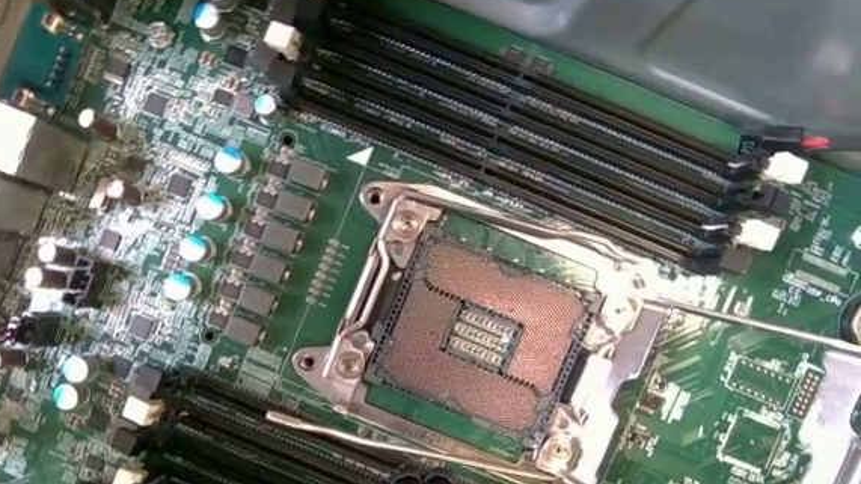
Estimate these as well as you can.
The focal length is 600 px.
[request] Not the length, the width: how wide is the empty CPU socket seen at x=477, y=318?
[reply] 0.058 m
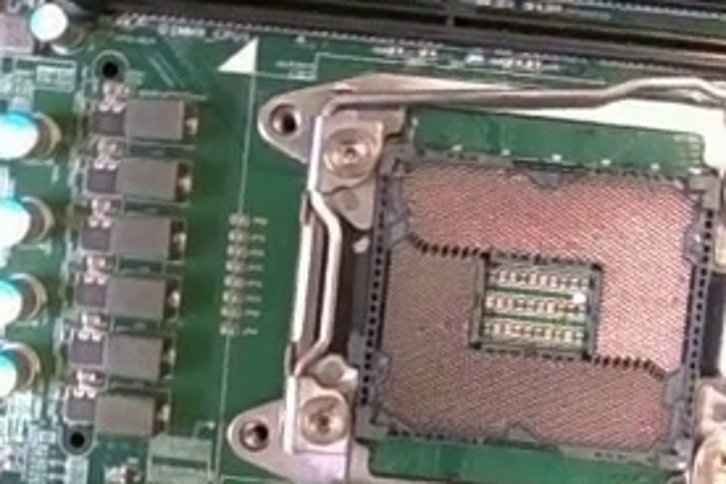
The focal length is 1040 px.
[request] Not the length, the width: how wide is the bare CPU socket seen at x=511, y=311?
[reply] 0.058 m
